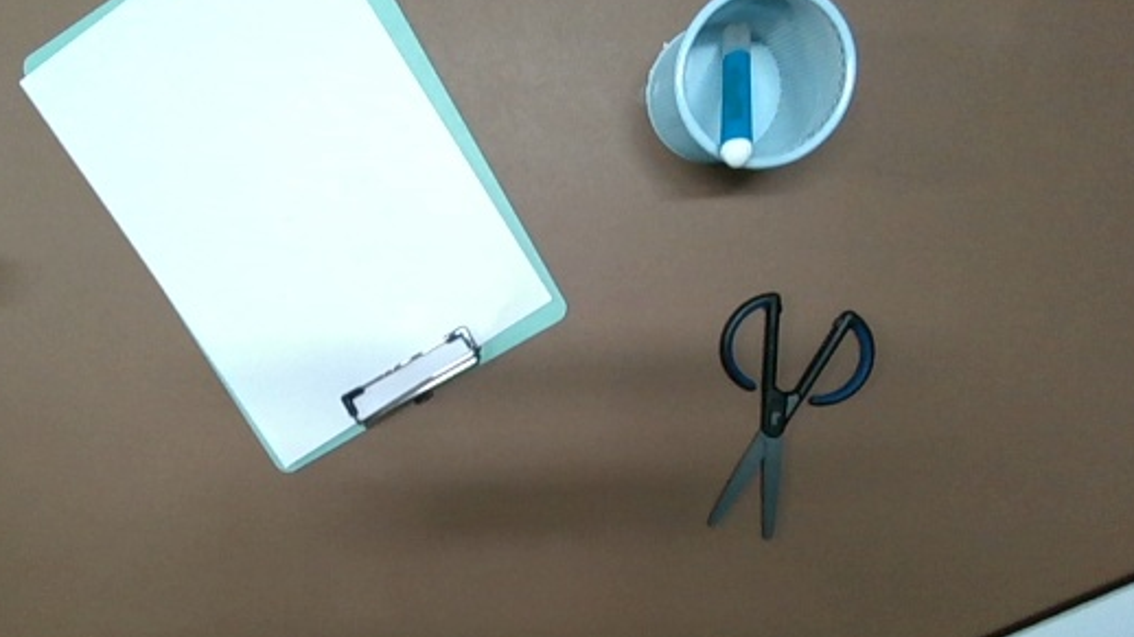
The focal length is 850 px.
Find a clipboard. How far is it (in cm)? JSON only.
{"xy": [255, 110], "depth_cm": 52.6}
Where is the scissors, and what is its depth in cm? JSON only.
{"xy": [776, 401], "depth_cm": 55.1}
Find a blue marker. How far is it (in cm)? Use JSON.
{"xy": [736, 82], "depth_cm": 45.0}
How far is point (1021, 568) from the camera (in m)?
0.570
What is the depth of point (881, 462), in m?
0.559
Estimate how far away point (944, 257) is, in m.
0.530
